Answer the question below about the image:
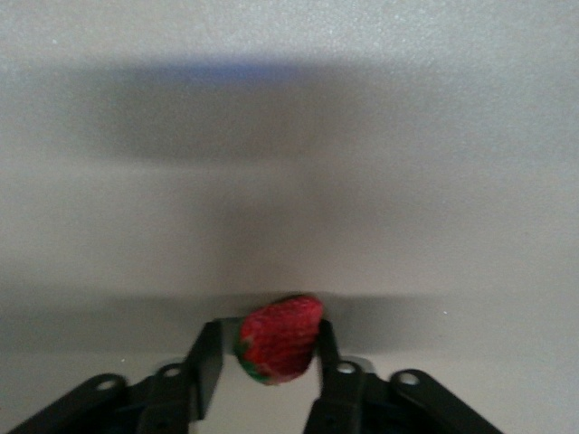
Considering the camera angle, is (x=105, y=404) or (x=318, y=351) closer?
(x=105, y=404)

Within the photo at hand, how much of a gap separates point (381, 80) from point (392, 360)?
0.406 ft

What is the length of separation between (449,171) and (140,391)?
0.13m

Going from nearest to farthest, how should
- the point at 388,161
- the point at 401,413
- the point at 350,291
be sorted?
the point at 401,413 → the point at 388,161 → the point at 350,291

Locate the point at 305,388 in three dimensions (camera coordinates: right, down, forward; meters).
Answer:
(0.007, 0.084, 0.173)

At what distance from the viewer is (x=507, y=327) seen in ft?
0.51

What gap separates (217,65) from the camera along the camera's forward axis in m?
0.12

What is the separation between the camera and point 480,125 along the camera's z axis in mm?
121

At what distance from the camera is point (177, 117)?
12.4 cm

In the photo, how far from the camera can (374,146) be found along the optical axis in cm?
12.6

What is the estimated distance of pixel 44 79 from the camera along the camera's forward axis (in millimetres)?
120

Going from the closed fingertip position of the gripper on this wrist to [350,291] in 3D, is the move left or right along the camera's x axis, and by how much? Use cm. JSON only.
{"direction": "right", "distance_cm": 3.6}

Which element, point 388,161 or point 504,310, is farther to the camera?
point 504,310

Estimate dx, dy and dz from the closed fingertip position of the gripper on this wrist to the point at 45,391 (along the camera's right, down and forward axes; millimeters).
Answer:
(-116, 30, 15)

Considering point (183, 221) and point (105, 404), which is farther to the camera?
point (183, 221)

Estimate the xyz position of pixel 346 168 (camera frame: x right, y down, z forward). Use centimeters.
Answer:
(2.0, -1.8, 12.9)

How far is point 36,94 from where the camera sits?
12.2 cm

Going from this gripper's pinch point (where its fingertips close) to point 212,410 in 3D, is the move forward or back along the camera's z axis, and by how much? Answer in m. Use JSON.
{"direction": "forward", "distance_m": 0.019}

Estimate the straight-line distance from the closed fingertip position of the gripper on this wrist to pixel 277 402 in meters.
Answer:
0.04

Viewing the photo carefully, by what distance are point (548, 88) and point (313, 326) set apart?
0.399ft

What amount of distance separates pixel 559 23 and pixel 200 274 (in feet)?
0.51

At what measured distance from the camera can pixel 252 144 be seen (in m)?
0.13

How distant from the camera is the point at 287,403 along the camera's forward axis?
177 millimetres

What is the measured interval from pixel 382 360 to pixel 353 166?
9.5 cm

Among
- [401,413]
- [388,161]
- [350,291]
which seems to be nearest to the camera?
[401,413]

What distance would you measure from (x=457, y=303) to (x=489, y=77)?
3.58 inches

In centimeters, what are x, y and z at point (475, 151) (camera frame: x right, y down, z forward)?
(6.6, -2.4, 12.5)
